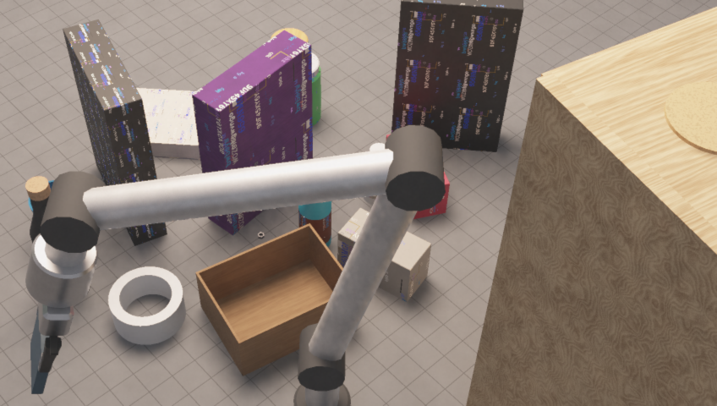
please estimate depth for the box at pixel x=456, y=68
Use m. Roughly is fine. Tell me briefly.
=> 1.6 m or so.
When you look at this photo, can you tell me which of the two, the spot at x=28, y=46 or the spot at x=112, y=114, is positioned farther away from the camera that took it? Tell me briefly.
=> the spot at x=28, y=46
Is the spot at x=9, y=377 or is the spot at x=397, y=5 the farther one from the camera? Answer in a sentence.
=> The spot at x=397, y=5 is more distant.
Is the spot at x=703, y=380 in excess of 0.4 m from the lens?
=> yes
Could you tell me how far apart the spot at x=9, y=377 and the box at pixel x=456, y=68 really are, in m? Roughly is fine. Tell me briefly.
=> Somewhere around 0.8 m.
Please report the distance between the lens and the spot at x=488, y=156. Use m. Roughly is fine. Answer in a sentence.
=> The camera is 1.7 m from the spot at x=488, y=156.
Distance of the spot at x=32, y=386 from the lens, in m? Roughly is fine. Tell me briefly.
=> Depth: 1.2 m.
